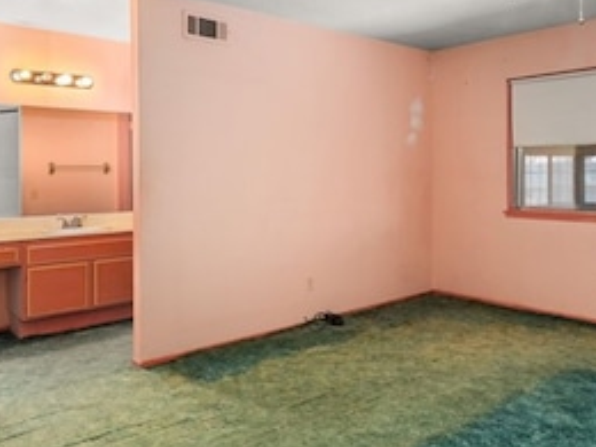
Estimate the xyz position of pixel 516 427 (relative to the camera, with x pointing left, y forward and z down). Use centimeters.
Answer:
(-118, 285, 107)

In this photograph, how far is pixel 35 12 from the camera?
4.64m

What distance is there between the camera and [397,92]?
5.59 m

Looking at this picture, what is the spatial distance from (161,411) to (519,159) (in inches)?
153

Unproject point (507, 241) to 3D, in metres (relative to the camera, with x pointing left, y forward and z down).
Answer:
(-2.11, 5.25, 0.17)

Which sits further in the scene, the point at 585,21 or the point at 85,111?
the point at 85,111

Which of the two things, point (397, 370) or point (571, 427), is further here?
point (397, 370)

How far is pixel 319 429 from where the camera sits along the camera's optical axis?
2.96m

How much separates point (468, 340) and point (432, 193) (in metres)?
2.10

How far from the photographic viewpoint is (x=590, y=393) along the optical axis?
3.20 m

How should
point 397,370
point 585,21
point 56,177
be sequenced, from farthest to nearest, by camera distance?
point 56,177
point 585,21
point 397,370

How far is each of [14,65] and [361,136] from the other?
122 inches

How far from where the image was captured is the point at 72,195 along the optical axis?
219 inches

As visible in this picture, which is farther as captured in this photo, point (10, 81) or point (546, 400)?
point (10, 81)

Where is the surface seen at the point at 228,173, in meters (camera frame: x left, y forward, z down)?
(0.50, 4.50, -0.42)

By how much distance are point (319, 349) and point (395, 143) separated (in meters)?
2.39

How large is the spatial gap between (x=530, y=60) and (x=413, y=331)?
2.75 m

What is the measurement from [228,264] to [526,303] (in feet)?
9.29

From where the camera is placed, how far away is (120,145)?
5.75 metres

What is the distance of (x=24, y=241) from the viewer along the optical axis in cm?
459

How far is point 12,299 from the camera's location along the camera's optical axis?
5004 millimetres

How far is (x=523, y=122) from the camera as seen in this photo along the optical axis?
510cm

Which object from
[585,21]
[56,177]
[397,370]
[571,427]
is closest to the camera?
[571,427]
